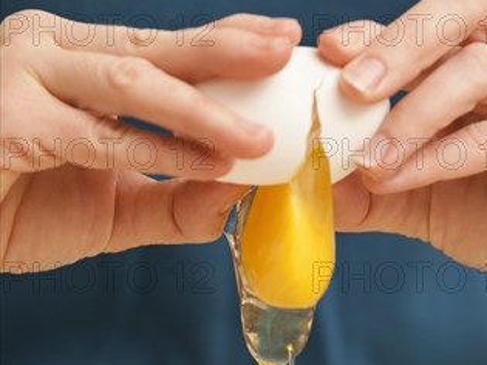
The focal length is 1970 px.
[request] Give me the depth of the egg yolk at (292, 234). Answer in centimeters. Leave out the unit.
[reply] 56.0
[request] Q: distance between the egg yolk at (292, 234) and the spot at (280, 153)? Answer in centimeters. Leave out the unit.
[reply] 2.3
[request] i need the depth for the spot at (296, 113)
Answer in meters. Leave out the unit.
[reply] 0.550
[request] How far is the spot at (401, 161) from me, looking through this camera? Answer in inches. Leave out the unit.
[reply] 22.5
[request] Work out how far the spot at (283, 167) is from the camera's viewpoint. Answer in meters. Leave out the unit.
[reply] 0.558
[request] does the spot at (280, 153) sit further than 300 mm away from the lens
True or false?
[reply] True.
